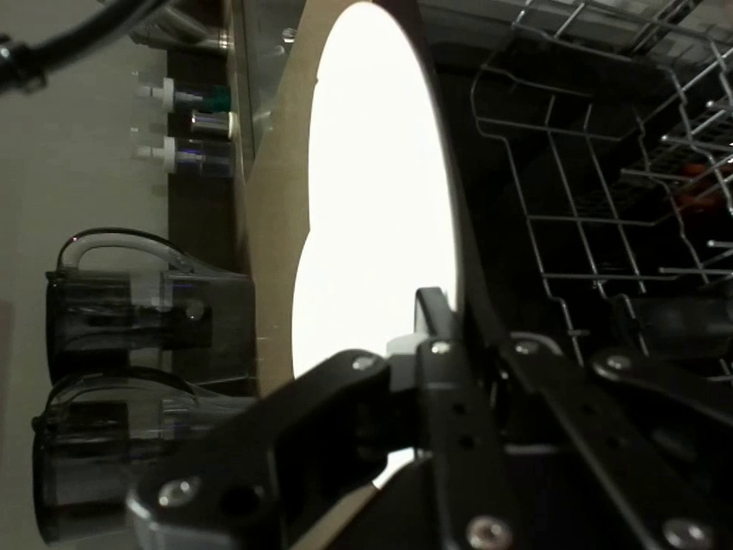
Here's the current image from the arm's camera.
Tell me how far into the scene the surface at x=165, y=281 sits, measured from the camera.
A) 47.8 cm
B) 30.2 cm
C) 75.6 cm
C)
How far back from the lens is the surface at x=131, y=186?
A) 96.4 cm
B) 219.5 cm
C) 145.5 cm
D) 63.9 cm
A)
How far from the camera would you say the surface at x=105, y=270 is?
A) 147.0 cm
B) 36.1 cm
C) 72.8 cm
C)
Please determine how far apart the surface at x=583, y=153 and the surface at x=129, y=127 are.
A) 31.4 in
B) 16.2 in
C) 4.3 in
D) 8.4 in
A)
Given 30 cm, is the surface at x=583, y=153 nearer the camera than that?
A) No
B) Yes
A)
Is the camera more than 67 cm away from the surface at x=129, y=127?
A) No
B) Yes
B)
